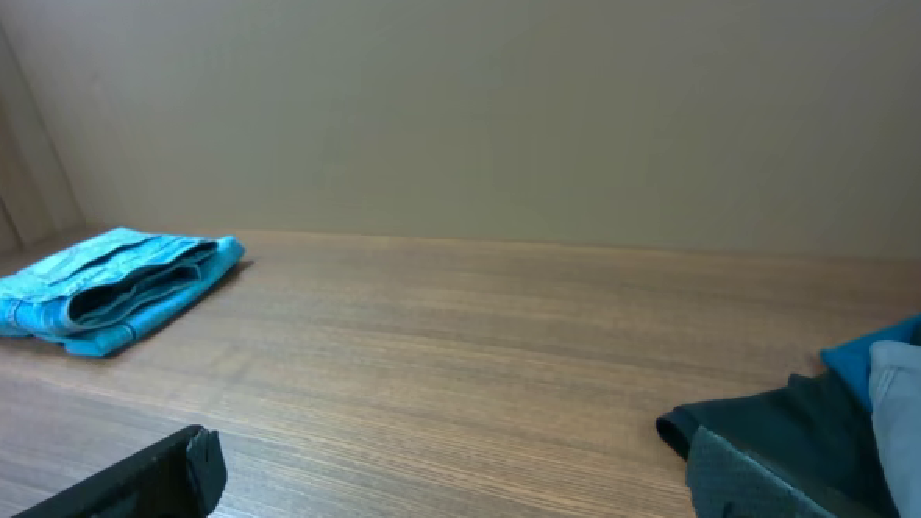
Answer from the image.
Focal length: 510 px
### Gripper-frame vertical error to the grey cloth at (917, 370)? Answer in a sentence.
The up/down move of the end effector in its own frame that lines it up with the grey cloth at (917, 370) is 127 millimetres down.

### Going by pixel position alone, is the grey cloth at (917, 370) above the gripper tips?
Yes.

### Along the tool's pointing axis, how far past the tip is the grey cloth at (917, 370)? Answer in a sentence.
Depth-wise, along the approach, the grey cloth at (917, 370) lies in front of the fingers by 201 millimetres.

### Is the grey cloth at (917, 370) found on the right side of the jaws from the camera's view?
Yes.

